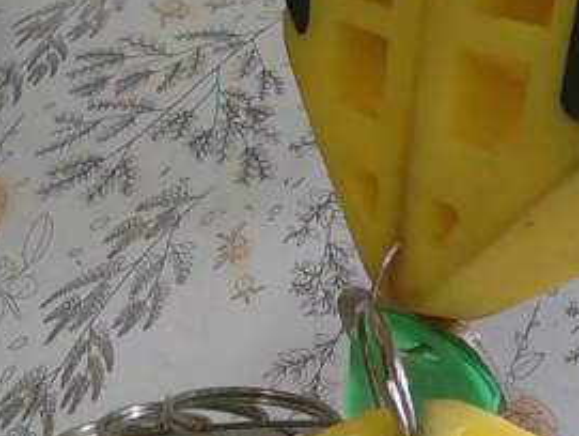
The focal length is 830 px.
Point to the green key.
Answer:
(441,375)

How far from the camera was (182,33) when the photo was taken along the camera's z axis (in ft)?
1.161

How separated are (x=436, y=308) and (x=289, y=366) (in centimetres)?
16.7

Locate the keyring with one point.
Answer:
[400,383]

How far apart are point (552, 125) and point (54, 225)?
0.817ft

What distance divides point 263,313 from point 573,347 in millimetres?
98

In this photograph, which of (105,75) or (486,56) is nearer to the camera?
(486,56)

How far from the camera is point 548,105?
0.075m

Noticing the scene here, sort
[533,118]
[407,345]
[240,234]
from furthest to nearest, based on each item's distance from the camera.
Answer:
1. [240,234]
2. [407,345]
3. [533,118]

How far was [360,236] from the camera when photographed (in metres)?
0.102

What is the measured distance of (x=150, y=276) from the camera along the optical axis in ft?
0.932

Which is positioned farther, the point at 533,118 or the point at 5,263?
the point at 5,263

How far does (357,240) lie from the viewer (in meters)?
0.102

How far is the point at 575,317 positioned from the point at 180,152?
0.153 meters

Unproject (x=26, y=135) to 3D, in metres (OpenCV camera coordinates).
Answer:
(-0.098, -0.032, 0.327)

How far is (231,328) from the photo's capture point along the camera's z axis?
27.0 cm

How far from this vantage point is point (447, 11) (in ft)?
0.274

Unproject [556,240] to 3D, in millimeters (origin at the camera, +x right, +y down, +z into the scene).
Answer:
(28, 2, 85)

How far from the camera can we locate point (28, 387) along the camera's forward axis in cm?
26.6
